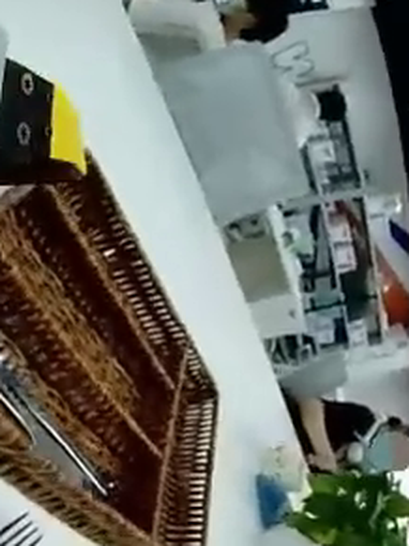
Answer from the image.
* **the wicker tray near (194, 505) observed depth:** 36.5 cm.
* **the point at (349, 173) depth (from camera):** 427.5 cm.
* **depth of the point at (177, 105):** 94.0 cm.
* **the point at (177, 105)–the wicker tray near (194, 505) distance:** 88.5 cm.
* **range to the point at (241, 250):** 327.2 cm.
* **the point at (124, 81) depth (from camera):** 63.4 cm.
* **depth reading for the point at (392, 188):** 447.5 cm.
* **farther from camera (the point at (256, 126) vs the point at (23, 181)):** The point at (256, 126).
